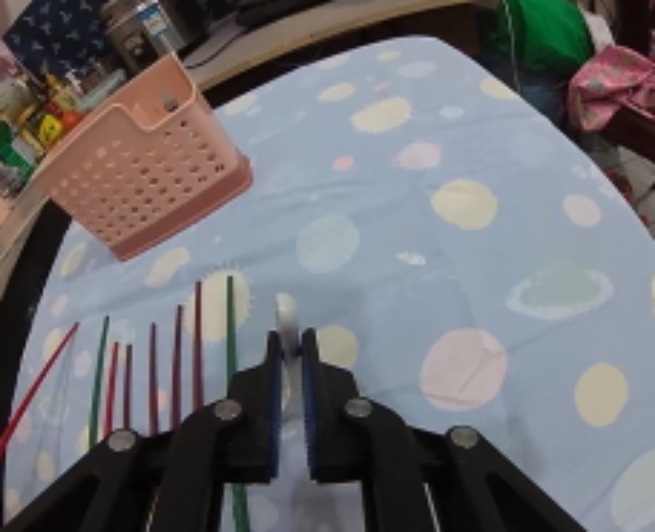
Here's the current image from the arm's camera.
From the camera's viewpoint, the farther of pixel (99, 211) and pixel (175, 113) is pixel (99, 211).
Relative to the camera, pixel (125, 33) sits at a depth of 0.59 m.
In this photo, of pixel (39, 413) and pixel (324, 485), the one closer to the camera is pixel (324, 485).
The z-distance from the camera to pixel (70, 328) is 0.31 m.
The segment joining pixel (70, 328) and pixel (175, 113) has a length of 0.27 m.
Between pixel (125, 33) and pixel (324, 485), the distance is 0.96 m.
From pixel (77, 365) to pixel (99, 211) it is 0.16 m.
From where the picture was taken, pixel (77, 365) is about 0.27 m away.
